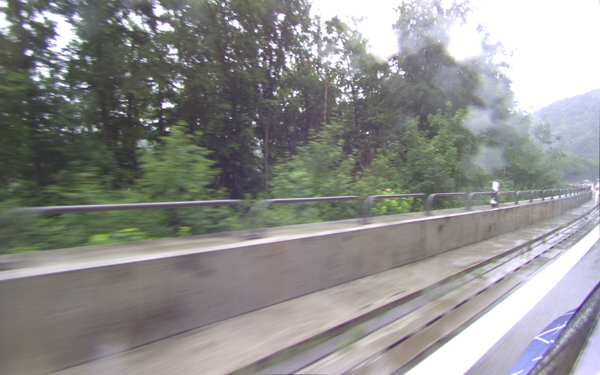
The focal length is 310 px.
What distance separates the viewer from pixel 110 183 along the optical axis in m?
16.1

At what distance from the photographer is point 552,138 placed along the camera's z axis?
35.7 m

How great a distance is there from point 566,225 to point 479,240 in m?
6.14

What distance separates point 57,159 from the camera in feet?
46.8

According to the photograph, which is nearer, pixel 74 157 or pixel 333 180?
pixel 333 180

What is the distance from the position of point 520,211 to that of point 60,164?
18.5 m

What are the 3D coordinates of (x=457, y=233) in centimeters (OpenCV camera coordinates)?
(332, 98, 638)

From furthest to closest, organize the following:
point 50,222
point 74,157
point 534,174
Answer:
1. point 534,174
2. point 74,157
3. point 50,222

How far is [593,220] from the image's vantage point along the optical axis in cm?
1309

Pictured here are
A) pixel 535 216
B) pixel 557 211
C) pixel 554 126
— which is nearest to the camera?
pixel 535 216

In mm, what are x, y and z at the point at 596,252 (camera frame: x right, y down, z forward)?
(6489, 1436, 6711)

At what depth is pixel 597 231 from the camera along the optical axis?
977 cm

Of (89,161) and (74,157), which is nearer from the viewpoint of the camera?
(89,161)

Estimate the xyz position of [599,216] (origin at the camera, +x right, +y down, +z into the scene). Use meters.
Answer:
(14.43, 1.47, 14.73)

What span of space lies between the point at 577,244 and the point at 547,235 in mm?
650

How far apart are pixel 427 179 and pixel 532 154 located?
23.7 metres

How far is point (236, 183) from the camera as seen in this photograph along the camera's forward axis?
73.2 ft

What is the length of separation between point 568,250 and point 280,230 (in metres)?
6.49

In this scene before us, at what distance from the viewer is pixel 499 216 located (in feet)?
26.7

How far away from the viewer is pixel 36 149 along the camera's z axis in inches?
529

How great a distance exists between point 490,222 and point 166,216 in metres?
8.34

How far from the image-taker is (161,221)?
971 cm

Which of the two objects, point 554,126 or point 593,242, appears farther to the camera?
point 554,126
